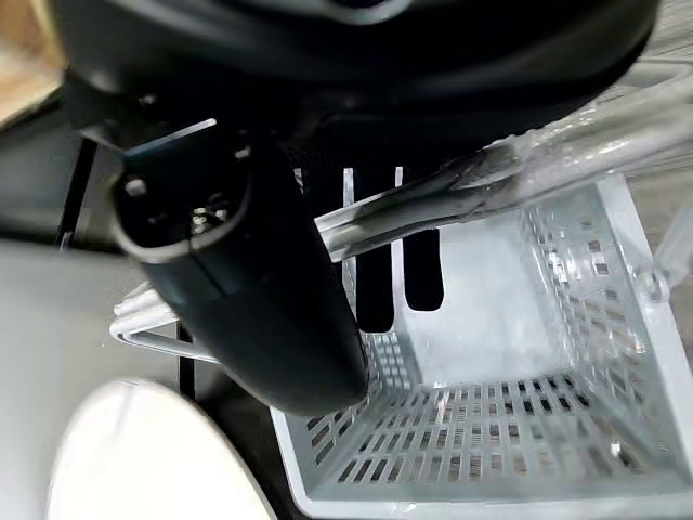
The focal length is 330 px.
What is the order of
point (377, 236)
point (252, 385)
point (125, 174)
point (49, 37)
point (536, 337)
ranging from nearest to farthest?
point (125, 174) < point (252, 385) < point (377, 236) < point (49, 37) < point (536, 337)

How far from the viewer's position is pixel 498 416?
316 mm

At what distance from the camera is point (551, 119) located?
67 mm

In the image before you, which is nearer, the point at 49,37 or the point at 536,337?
the point at 49,37

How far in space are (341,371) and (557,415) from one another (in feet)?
0.981

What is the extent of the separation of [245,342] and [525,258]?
36.4cm

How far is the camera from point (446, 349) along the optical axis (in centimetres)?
40.9

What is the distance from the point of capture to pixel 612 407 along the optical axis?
27.1 cm

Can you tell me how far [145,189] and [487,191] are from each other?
0.070 metres

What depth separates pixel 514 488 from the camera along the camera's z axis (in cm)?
23.1

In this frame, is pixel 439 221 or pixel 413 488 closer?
pixel 439 221

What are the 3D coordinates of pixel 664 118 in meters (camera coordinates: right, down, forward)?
(0.076, -0.036, 0.076)

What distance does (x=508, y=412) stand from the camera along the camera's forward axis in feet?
1.033

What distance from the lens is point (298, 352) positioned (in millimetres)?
68

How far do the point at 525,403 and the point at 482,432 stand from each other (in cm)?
5.5

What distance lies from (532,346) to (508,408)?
90 millimetres

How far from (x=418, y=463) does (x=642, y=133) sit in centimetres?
30.1

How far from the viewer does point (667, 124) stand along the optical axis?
76 mm

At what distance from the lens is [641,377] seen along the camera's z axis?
8.46 inches

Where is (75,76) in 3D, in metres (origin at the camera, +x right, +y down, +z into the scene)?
(-0.046, -0.033, 0.055)

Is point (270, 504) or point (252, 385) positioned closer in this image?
point (252, 385)

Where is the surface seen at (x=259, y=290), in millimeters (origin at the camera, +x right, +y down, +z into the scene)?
(-15, 4, 56)

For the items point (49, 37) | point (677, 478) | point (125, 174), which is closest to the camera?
point (125, 174)
